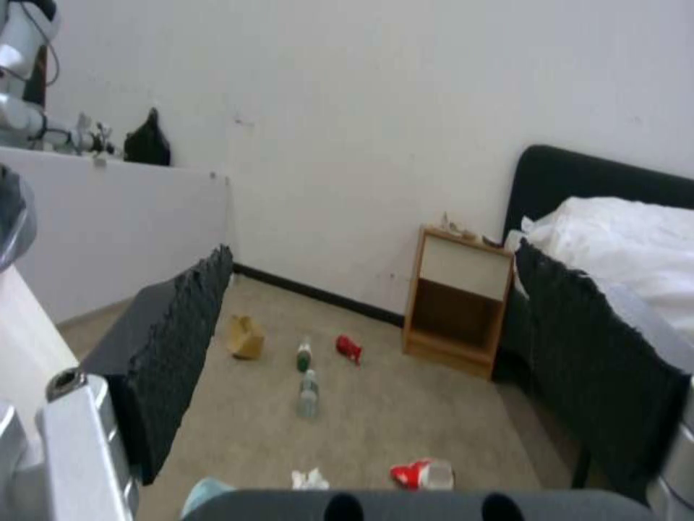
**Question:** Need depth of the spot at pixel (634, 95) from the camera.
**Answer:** 1.579 m

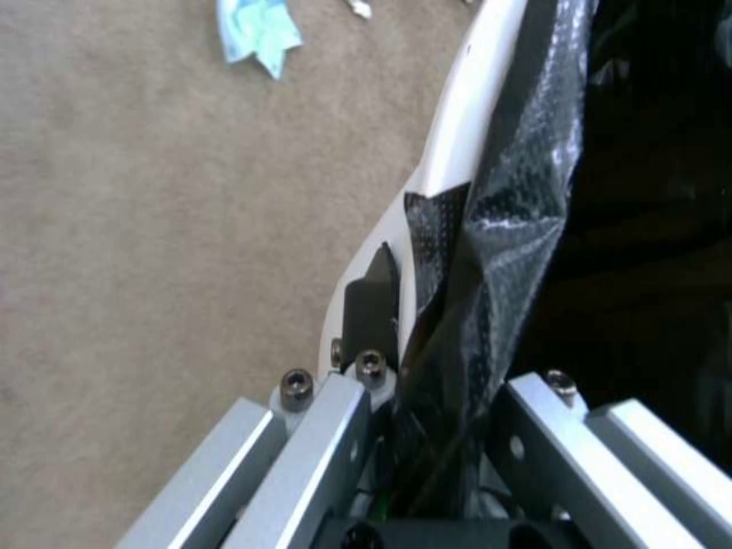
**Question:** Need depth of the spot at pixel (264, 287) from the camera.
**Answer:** 0.378 m

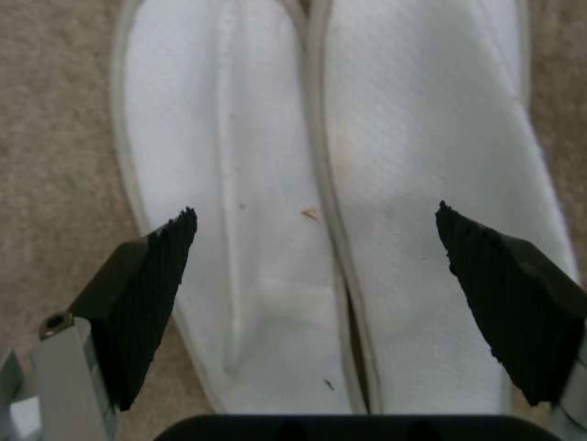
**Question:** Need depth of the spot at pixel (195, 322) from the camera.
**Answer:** 0.167 m

